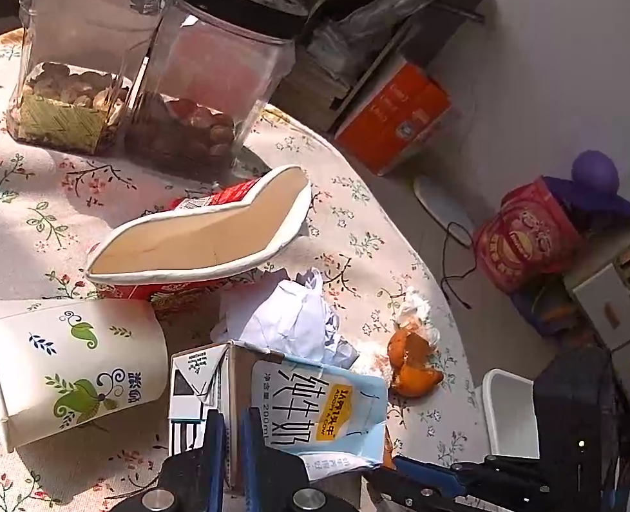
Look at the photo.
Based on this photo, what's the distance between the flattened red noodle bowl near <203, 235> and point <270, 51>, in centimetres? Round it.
Best guess: 15 cm.
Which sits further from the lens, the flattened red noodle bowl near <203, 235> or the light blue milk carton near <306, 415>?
The flattened red noodle bowl, by depth.
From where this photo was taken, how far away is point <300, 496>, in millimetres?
Point <300, 496> sits about 71 mm away.
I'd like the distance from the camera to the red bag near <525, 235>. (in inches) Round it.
About 45 in.
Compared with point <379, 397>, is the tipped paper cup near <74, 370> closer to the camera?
Yes.
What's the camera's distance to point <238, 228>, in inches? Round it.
Around 7 in.
